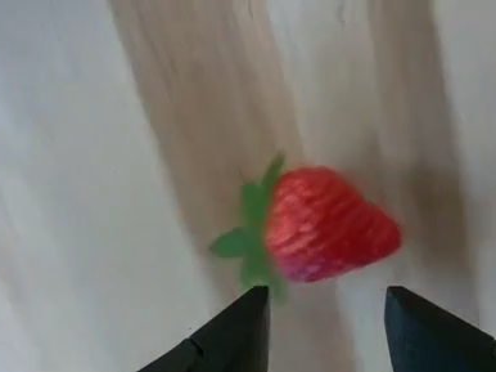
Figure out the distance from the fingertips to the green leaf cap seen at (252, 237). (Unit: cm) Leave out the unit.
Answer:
3.8
